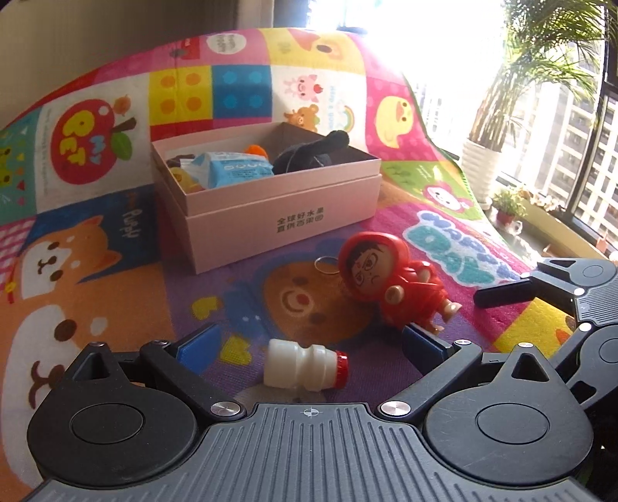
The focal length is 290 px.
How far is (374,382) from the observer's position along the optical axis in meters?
0.157

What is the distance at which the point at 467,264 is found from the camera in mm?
256

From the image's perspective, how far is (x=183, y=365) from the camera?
3.12 inches

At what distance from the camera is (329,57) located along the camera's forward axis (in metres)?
0.456

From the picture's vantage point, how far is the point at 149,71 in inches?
13.05

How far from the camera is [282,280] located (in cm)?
22.3

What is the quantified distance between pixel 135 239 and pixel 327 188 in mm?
195

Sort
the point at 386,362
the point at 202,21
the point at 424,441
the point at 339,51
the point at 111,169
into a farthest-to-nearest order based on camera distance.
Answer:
the point at 202,21
the point at 339,51
the point at 111,169
the point at 386,362
the point at 424,441

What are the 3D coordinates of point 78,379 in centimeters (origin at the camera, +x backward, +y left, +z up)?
(-6.4, 7.4, -4.0)

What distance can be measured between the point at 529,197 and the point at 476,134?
1.838ft

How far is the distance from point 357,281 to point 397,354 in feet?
0.188

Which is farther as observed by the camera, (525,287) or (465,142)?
(465,142)

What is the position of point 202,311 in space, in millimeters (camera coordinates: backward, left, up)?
(-190, 75, -40)

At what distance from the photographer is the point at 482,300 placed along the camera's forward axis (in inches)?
8.10

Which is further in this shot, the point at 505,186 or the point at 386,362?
the point at 505,186

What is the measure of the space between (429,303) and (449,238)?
0.156m

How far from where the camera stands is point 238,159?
0.823 ft

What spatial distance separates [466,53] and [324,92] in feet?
6.437

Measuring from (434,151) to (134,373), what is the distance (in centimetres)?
71.0

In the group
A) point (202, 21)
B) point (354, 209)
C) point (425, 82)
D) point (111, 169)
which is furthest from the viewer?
point (425, 82)

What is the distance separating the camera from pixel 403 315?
0.171 metres

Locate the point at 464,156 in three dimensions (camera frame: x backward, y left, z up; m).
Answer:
(-1.494, -0.938, 0.595)

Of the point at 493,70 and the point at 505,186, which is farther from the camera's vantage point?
the point at 505,186
